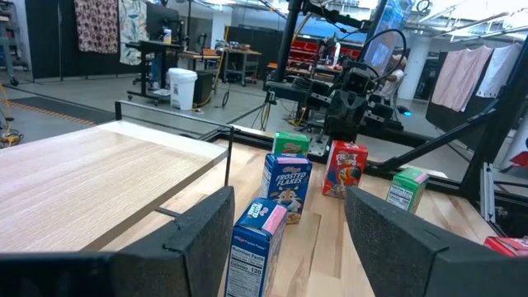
required jaw opening for the red box near (349, 153): 7.6 centimeters
deeper object, the blue cereal box near (259, 226) vs the green box near (290, 143): The green box
camera range to the red box near (349, 153): 56.7 centimeters
the red box near (349, 153) length: 12.6 centimeters
